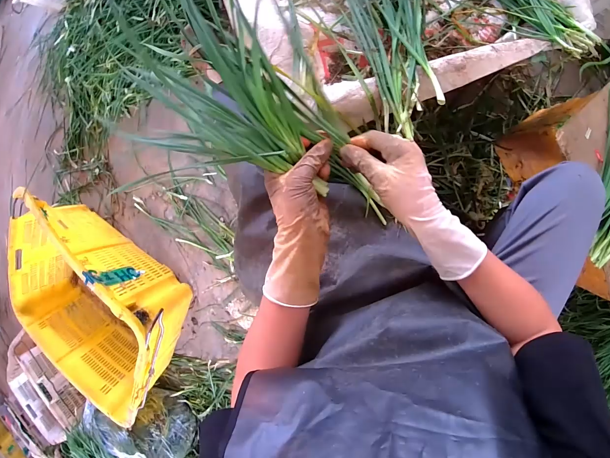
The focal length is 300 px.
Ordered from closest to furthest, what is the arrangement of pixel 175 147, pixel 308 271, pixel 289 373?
pixel 289 373, pixel 308 271, pixel 175 147

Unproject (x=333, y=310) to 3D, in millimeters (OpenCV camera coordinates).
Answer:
(36, 109, 395)

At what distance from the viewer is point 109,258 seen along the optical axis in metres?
0.725

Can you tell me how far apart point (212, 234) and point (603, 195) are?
0.961 metres

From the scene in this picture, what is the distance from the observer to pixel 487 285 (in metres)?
0.302

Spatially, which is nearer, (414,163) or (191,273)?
(414,163)

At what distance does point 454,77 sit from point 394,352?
0.417 metres

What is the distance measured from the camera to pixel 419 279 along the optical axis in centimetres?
35.8

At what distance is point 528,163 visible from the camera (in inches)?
22.61

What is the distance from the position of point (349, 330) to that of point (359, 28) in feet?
1.489

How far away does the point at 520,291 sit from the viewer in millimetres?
284

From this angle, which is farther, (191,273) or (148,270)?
(191,273)

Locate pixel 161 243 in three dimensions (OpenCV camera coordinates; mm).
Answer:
(-481, 47, 931)

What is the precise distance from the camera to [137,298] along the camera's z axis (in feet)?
2.239

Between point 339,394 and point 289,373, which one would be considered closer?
point 339,394

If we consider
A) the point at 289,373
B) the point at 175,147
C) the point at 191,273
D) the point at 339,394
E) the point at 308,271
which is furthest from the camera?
the point at 191,273

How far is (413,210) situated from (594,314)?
32.46 inches

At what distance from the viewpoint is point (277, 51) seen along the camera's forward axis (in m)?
0.422

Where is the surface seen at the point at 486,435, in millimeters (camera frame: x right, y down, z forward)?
(126, 154, 153)

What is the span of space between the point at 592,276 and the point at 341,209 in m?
0.668

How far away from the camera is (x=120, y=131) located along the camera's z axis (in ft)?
2.883

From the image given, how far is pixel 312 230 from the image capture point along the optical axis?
0.323m

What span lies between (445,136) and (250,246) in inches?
23.17
